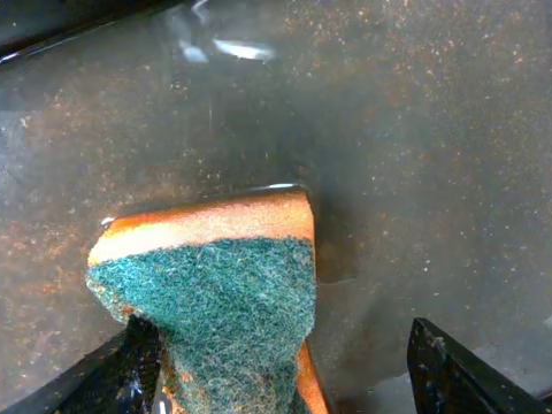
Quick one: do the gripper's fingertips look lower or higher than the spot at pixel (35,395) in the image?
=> higher
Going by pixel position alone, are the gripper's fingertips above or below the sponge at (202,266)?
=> below
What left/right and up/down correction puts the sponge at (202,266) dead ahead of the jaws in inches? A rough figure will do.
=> left 1, up 1
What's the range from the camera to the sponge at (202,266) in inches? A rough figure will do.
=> 3
